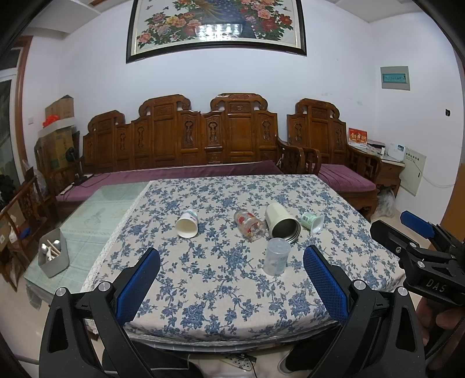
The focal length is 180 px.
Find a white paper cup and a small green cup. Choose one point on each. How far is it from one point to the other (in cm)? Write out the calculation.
White paper cup: at (187, 223), depth ≈ 52.2 cm
Small green cup: at (312, 221), depth ≈ 51.8 cm
Offset across the image ≈ 38.5 cm
Depth offset = 52.2 − 51.8 = 0.4 cm
Straight-line distance = √(offset across the image² + depth offset²) = √(38.5² + 0.4²) = 38.5 cm
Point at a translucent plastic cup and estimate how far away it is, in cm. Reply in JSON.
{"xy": [277, 256], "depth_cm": 37.2}
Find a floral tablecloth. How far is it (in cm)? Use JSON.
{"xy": [218, 279], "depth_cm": 39.7}
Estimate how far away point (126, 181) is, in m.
1.274
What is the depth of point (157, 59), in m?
1.229
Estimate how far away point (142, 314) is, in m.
0.292
